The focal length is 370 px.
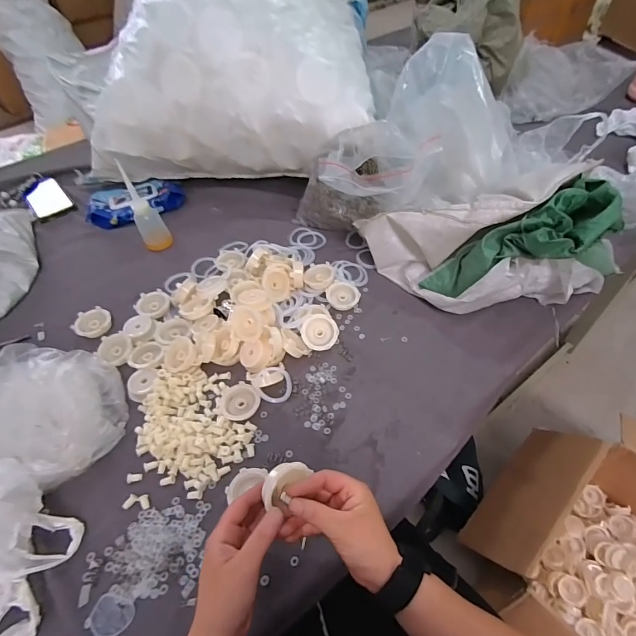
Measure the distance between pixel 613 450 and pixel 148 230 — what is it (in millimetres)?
1057

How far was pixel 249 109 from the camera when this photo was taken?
69.7 centimetres

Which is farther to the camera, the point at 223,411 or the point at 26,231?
the point at 26,231

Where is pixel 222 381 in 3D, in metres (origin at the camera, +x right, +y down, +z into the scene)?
(-0.134, 0.095, 0.554)

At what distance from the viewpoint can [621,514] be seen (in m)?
0.804

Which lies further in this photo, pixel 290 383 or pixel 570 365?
pixel 570 365

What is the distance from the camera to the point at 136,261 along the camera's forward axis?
78.0cm

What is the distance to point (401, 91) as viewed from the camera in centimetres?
68.7

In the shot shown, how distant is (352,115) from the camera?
0.708 m

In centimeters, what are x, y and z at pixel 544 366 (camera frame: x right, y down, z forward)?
(84.4, 18.2, 127.9)

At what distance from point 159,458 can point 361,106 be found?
67.3 centimetres

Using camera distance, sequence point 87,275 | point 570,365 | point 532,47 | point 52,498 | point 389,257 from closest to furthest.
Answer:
point 52,498
point 389,257
point 87,275
point 532,47
point 570,365

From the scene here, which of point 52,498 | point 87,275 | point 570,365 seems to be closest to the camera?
point 52,498

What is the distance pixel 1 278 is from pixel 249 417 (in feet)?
1.674

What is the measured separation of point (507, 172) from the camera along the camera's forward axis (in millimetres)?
654

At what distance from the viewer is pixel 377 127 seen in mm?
597

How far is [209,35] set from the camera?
674 millimetres

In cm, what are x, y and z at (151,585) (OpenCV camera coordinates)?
(-17.7, 29.2, 40.6)

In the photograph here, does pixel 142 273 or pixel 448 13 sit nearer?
pixel 142 273

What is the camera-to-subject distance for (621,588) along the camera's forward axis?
0.708m

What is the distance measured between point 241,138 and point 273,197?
0.423ft

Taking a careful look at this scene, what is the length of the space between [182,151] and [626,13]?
62.51 inches

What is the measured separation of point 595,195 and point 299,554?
61.1 cm
